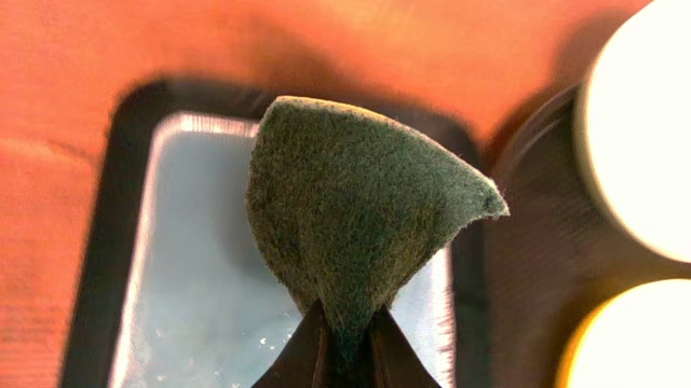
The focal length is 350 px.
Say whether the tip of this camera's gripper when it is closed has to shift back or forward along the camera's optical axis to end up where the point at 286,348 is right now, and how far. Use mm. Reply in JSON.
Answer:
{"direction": "back", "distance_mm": 29}

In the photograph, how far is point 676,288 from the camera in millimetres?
238

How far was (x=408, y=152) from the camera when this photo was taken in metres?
0.086

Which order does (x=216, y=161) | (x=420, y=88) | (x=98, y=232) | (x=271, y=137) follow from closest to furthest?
1. (x=271, y=137)
2. (x=98, y=232)
3. (x=216, y=161)
4. (x=420, y=88)

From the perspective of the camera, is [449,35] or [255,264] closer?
[255,264]

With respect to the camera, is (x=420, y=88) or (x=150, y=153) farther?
(x=420, y=88)

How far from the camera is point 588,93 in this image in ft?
0.743

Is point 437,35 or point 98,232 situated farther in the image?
point 437,35

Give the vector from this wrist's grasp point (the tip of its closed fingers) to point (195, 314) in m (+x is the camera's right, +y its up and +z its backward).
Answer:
(-0.075, -0.026, -0.079)

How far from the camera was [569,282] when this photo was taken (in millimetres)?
231

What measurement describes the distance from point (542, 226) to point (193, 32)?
10.16 inches

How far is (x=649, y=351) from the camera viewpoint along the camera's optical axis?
0.732ft

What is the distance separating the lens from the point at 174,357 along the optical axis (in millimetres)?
168

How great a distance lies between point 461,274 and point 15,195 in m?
0.237

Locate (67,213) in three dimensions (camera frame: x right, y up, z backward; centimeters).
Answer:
(-14.3, -1.0, -17.7)

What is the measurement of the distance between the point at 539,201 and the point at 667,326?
0.116m

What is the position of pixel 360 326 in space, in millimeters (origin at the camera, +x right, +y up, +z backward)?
(3, -31, -82)

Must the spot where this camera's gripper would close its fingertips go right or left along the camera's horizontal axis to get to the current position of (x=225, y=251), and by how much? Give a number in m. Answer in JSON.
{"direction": "left", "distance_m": 0.064}

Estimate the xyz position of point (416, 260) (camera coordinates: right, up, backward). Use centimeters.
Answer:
(1.7, -1.6, -8.8)

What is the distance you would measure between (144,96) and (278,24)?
0.100 meters

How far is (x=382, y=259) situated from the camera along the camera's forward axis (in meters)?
0.085

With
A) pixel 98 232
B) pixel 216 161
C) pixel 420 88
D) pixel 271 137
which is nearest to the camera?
pixel 271 137

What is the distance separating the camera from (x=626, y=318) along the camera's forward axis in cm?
22.4

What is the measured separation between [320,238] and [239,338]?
12.1cm

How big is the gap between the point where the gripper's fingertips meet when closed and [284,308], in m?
0.101

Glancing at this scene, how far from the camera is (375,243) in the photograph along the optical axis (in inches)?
3.34
